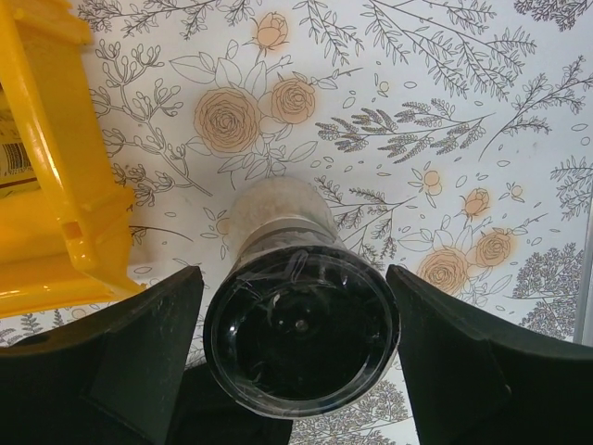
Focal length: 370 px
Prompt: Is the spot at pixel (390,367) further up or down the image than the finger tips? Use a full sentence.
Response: The spot at pixel (390,367) is further down in the image.

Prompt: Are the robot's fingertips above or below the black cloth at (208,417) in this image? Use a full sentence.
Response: In the image, the robot's fingertips are above the black cloth at (208,417).

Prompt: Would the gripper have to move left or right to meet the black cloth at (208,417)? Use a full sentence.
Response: With respect to the fingers, the black cloth at (208,417) is located on the left.

